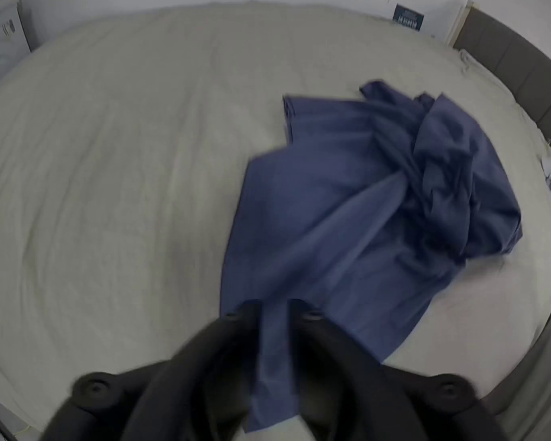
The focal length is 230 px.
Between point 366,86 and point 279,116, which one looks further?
point 366,86

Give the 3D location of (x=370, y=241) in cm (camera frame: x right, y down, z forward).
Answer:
(7.7, 1.8, 17.4)

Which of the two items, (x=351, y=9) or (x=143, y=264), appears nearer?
(x=143, y=264)

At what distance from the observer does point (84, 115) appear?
20.8cm

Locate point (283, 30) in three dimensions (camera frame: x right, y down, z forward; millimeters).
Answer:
(17, -416, 383)

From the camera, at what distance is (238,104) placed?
236 millimetres

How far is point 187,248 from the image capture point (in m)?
0.159

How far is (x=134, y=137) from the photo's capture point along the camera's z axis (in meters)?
0.199

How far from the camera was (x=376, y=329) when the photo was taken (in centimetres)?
15.0

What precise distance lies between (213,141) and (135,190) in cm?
8.7

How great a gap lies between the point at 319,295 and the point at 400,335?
7.6cm

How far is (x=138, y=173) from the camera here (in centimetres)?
18.2

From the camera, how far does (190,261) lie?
0.511 feet

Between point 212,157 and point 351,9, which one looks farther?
point 351,9

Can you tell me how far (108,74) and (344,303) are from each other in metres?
0.453

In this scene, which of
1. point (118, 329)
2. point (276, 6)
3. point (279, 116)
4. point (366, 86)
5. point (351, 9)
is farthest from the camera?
point (351, 9)

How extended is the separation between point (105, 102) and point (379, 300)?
1.260 feet

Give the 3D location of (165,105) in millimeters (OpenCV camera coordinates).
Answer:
(-131, -134, 225)

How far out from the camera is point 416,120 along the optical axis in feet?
0.697

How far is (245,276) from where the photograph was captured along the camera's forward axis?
0.155 meters

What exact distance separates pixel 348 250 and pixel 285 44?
0.387 m

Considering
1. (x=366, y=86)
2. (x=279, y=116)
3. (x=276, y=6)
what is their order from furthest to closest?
1. (x=276, y=6)
2. (x=366, y=86)
3. (x=279, y=116)

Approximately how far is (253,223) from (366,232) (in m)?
0.088
